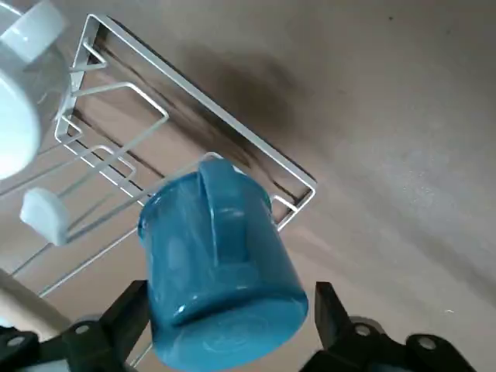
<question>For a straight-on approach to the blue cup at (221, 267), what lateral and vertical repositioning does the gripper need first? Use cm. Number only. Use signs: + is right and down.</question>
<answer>-0.1, -2.7</answer>
